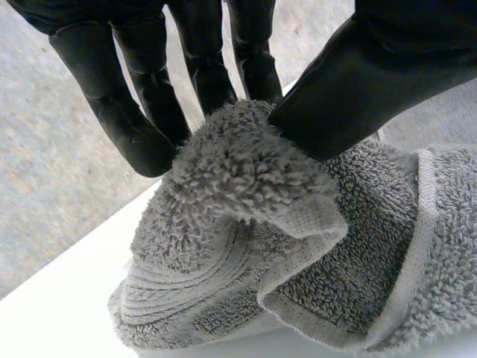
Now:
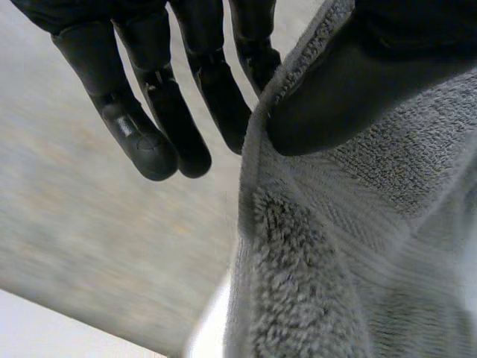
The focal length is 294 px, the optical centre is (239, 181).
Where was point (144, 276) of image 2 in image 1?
out of view
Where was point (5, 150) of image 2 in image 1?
out of view
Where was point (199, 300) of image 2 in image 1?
[10, 276]
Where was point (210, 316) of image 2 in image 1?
[13, 298]
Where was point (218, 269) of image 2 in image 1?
[50, 247]
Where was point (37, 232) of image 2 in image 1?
out of view
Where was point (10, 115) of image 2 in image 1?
out of view
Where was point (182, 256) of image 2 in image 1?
[9, 217]
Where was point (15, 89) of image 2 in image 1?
out of view
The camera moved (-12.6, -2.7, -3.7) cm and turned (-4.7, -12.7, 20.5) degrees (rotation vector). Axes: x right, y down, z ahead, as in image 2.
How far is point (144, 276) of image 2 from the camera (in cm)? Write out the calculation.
In image 1: out of view, so can't triangulate
Depth ≈ 62.1 cm
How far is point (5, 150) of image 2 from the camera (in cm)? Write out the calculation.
In image 1: out of view, so can't triangulate
Depth ≈ 53.1 cm
